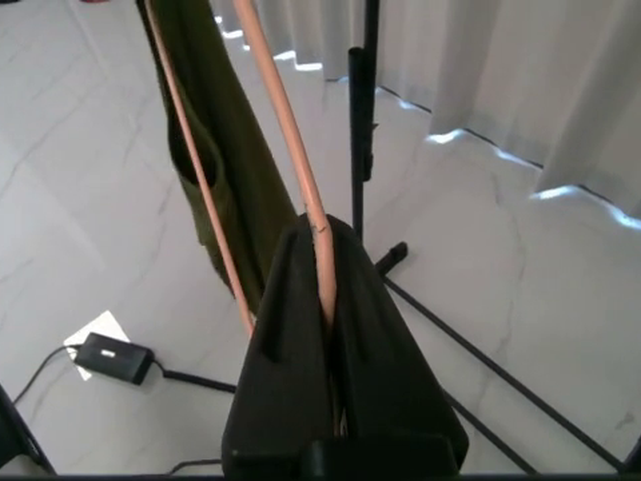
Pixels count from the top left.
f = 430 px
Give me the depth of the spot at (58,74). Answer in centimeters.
200.1 centimetres
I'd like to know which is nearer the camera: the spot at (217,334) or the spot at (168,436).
the spot at (168,436)
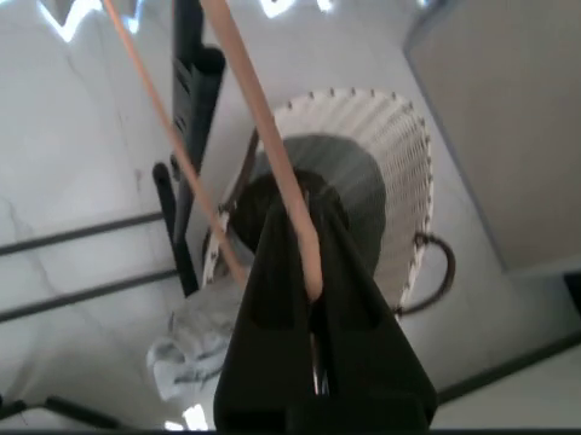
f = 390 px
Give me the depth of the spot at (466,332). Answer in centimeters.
114.2 centimetres
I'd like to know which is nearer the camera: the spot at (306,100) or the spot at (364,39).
the spot at (306,100)
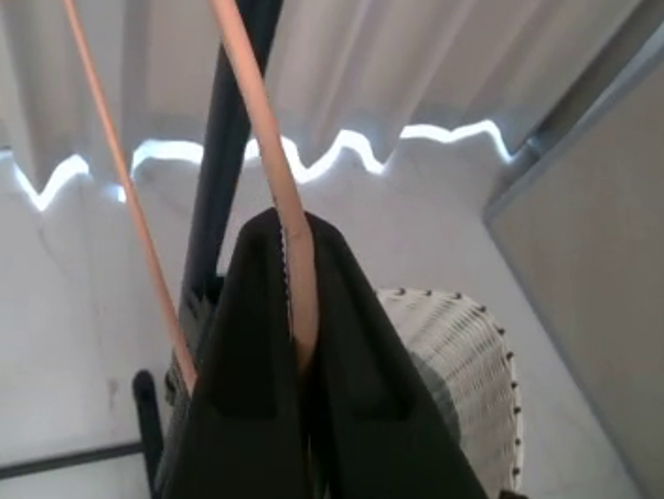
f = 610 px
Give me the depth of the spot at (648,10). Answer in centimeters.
131.2 centimetres
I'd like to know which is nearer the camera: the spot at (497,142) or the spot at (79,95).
the spot at (79,95)
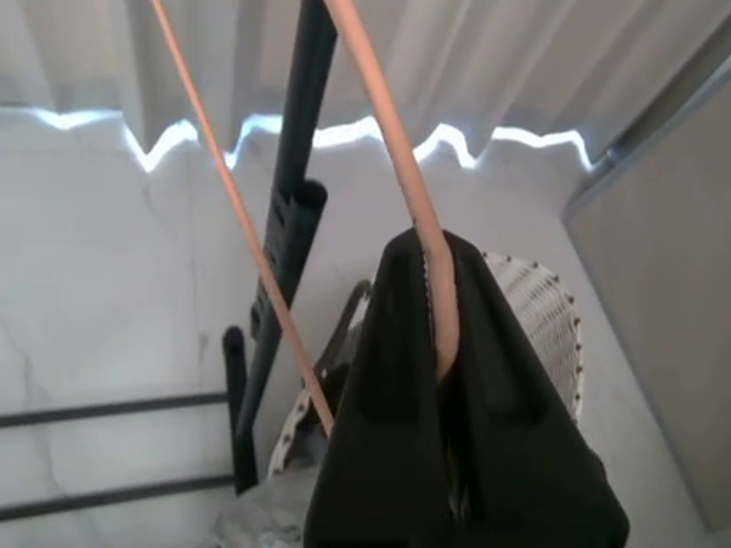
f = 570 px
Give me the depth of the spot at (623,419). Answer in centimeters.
121.4 centimetres
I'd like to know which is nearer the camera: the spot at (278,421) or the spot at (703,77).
the spot at (278,421)
